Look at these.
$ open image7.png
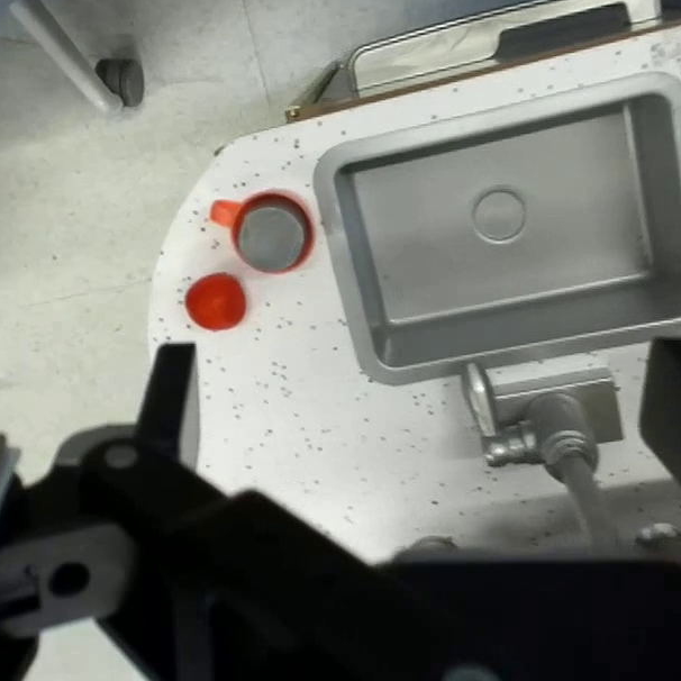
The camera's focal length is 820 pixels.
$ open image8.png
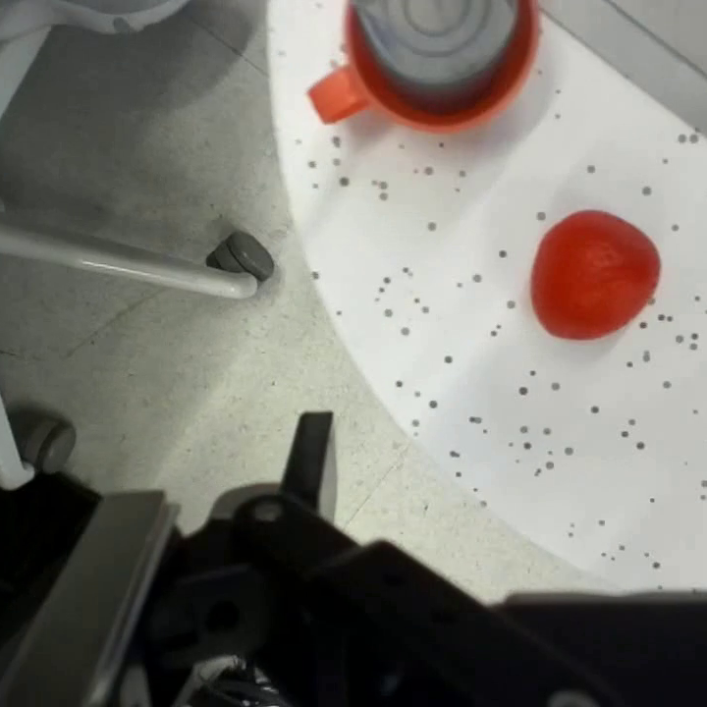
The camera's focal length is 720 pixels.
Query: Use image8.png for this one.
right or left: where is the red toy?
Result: Right
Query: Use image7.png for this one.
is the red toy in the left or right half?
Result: Left
